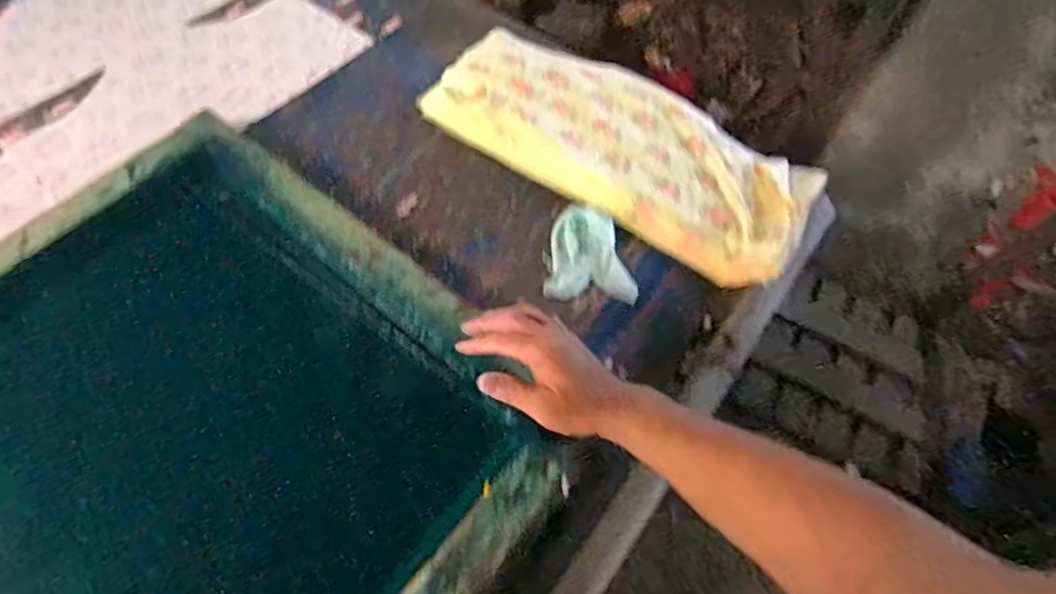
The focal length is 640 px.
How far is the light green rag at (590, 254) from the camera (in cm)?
80.5
